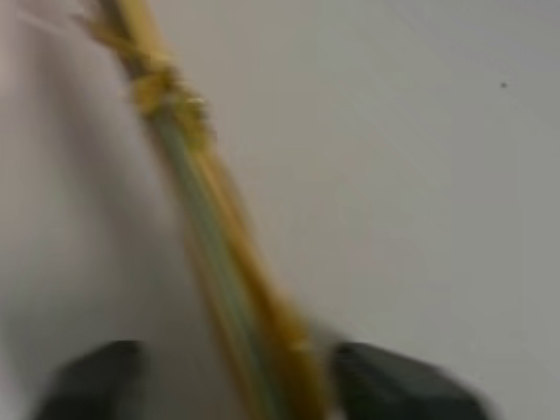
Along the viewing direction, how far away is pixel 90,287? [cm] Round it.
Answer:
10
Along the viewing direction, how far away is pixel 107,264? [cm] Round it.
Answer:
10
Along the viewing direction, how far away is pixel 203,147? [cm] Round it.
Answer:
10
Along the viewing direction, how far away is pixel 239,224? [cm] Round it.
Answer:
10
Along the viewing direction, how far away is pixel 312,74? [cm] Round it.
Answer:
10
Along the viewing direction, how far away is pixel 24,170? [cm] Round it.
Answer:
10
